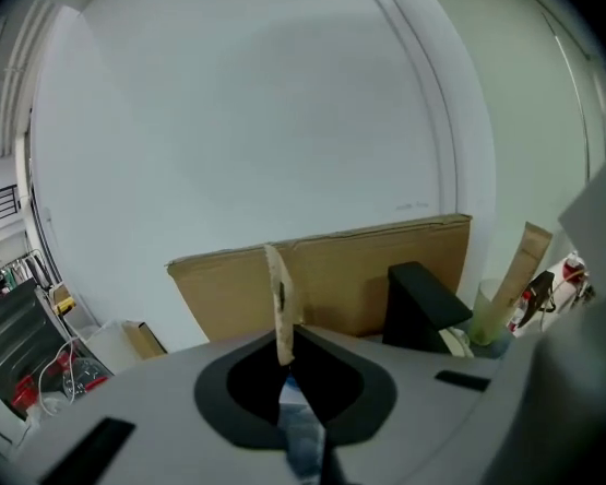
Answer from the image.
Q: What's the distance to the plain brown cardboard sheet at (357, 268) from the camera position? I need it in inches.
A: The plain brown cardboard sheet at (357, 268) sits about 10.0 in away.
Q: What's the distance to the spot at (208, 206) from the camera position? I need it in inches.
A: The spot at (208, 206) sits about 10.7 in away.
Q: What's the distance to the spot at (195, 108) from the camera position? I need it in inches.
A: The spot at (195, 108) sits about 8.3 in away.
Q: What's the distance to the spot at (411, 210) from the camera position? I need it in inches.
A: The spot at (411, 210) sits about 9.7 in away.
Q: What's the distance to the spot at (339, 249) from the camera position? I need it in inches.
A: The spot at (339, 249) sits about 9.9 in away.
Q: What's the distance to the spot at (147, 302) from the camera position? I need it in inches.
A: The spot at (147, 302) sits about 15.4 in away.
